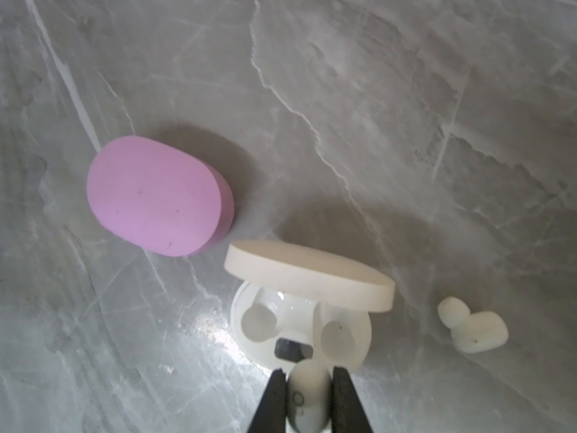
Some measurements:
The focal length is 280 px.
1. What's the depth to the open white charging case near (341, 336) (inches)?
About 4.4 inches
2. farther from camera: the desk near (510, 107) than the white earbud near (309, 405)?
Yep
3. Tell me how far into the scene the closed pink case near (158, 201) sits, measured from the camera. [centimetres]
About 11.6 centimetres
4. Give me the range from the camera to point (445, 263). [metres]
About 0.124 metres
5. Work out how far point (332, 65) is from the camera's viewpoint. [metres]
About 0.134 metres
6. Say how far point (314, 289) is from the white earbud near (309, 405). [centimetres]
About 3.1 centimetres
